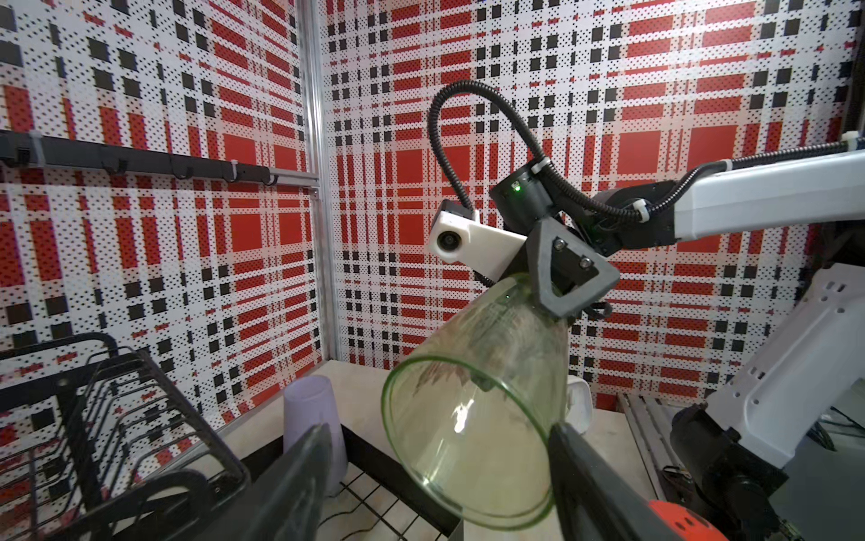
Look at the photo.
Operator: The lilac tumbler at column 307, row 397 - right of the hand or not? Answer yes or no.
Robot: no
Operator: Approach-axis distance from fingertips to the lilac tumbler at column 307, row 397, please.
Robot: 22.4 cm
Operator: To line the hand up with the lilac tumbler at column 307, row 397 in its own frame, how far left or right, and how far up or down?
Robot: left 17.1 cm and down 23.7 cm
